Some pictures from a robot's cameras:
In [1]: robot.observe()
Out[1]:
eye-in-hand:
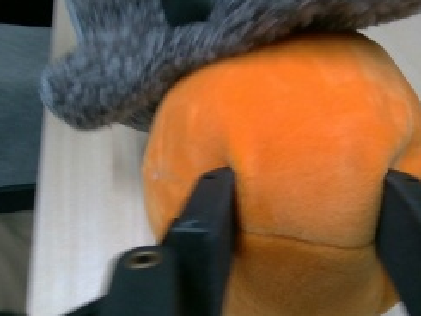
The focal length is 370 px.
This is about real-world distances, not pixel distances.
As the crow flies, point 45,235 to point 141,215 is 5.2 centimeters.
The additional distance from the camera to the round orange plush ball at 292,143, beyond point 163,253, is 2.1 centimeters.
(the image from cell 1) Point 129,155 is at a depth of 26.4 centimeters.
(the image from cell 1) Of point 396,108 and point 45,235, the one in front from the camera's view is point 396,108.
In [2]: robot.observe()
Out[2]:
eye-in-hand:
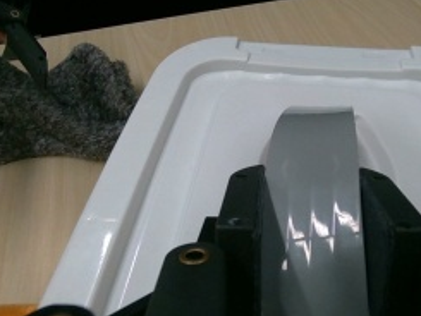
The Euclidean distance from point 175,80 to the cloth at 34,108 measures 17.9 centimeters.
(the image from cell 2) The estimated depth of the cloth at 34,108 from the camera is 32.2 centimeters.
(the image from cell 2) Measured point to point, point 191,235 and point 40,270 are 19.6 centimeters apart.
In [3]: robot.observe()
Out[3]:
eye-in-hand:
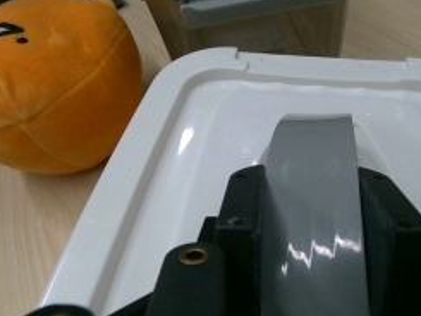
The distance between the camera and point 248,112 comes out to 18.5 centimeters.
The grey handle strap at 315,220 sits 8.1 centimeters from the camera.
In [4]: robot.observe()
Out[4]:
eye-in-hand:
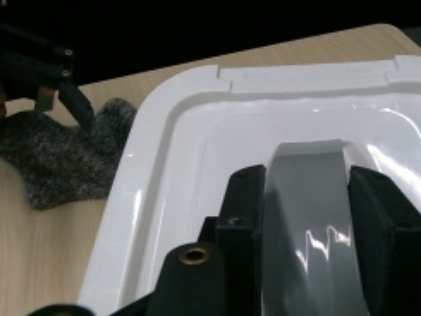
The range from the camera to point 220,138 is 16.3 centimeters.
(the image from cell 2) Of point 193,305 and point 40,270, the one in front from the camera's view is point 193,305.
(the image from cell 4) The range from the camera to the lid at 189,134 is 17.0 centimeters.
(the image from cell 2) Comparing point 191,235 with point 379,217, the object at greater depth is point 191,235.
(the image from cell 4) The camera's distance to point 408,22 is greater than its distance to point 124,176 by 118.4 centimeters.
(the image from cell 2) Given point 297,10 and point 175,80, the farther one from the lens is point 297,10.
